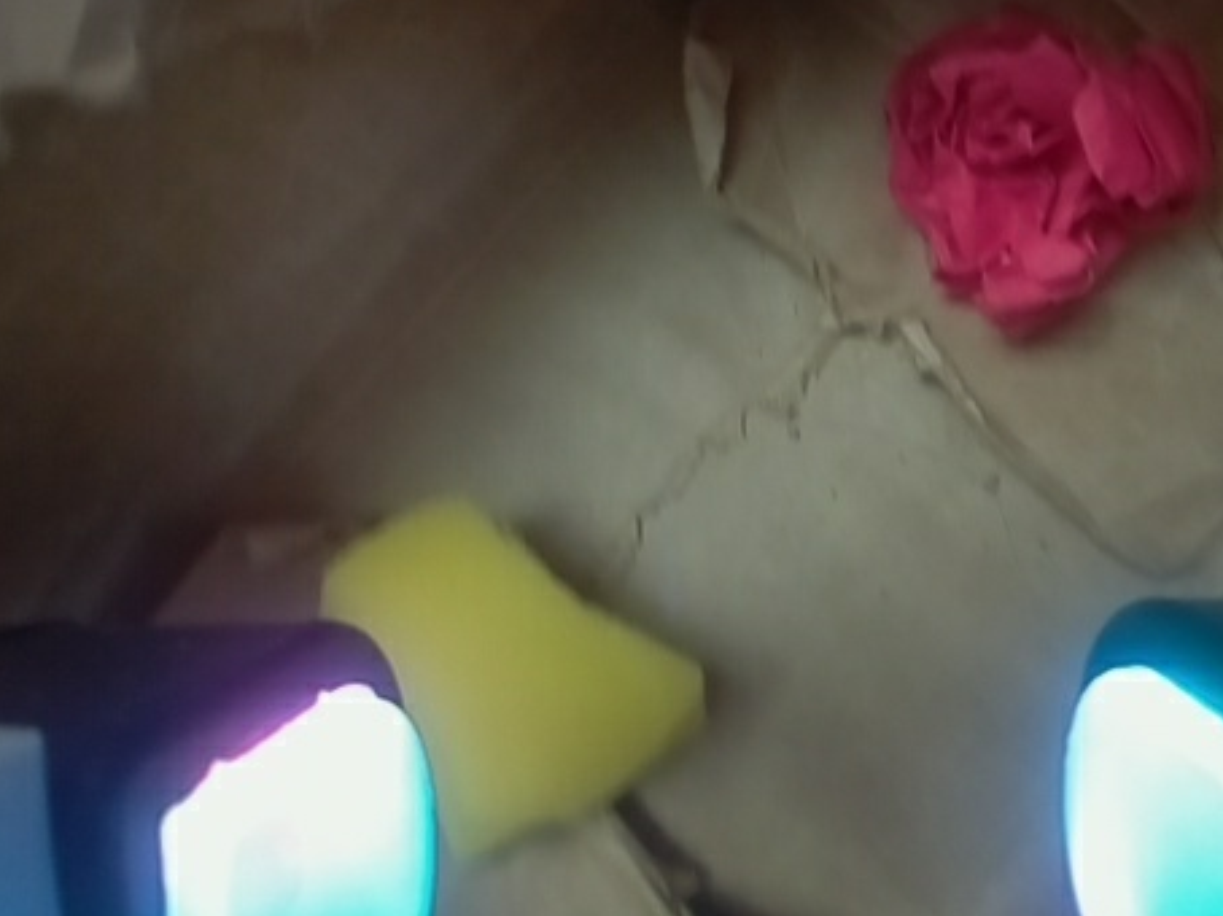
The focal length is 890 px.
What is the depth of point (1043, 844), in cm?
16.9
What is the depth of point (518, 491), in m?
0.196
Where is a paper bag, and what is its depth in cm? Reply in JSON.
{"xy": [305, 114], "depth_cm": 16.2}
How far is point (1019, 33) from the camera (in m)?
0.175
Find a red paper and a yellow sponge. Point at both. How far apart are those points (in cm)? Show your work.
Red paper: pixel (1043, 154), depth ≈ 17.0 cm
Yellow sponge: pixel (513, 664), depth ≈ 14.7 cm
Difference across the image ≈ 13.3 cm
Depth difference = 17.0 - 14.7 = 2.3 cm
Distance = √(difference across the image² + depth difference²) = √(13.3² + 2.3²) = 13.5 cm
